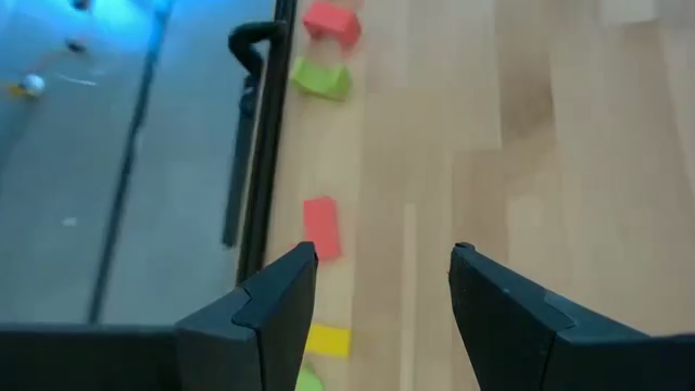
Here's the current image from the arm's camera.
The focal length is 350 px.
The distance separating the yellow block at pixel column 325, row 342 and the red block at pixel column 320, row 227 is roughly 11.0 centimetres.
